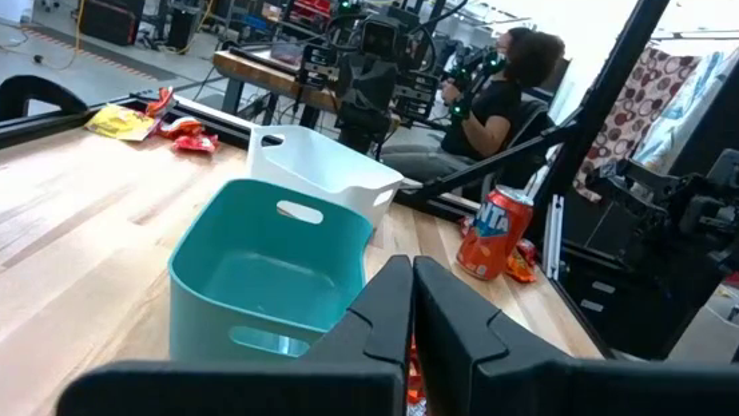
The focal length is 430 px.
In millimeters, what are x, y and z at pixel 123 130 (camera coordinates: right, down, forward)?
(-348, -110, 613)

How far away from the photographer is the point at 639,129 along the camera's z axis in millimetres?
3096

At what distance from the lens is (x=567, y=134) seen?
0.723 m

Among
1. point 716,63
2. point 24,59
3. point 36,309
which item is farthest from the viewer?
point 24,59

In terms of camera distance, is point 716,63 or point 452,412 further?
point 716,63

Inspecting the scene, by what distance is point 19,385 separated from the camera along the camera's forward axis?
0.808 ft

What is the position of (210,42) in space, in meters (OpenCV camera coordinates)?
(-2.036, -2.124, 5.523)

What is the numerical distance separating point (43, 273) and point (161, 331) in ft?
0.337

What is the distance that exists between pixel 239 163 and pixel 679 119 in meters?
3.021

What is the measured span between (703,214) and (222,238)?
2.374 feet

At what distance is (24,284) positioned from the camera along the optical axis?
12.31 inches

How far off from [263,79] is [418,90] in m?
1.263

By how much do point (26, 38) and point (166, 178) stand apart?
4697mm

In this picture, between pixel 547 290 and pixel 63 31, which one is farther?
pixel 63 31

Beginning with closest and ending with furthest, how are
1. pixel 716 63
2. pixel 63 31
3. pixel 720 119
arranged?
1. pixel 720 119
2. pixel 716 63
3. pixel 63 31

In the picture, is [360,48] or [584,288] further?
[584,288]

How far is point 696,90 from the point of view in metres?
2.624

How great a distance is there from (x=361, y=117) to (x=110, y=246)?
435 millimetres

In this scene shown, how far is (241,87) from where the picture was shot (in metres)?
1.807

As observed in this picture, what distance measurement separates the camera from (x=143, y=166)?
55.0 centimetres

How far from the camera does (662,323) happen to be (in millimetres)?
849

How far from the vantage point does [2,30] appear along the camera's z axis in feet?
12.759

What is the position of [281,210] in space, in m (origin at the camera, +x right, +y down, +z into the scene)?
(-0.084, 0.002, 0.413)
